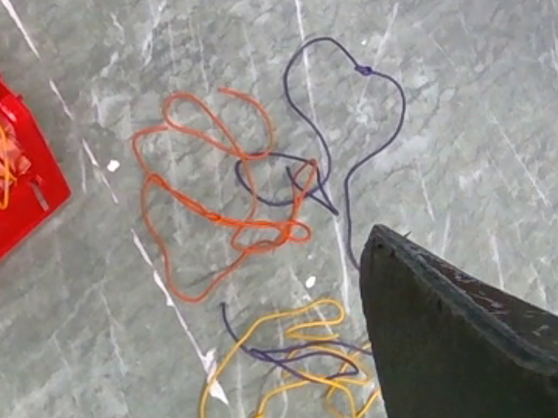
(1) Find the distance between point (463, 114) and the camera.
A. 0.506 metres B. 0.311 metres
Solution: A
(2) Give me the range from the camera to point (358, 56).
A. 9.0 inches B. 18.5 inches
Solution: B
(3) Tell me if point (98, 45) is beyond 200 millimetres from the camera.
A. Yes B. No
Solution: A
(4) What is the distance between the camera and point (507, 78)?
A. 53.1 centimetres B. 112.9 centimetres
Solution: A
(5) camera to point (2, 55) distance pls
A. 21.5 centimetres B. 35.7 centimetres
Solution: B
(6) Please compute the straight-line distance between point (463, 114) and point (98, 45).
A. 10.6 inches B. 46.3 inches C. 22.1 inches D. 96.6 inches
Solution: A
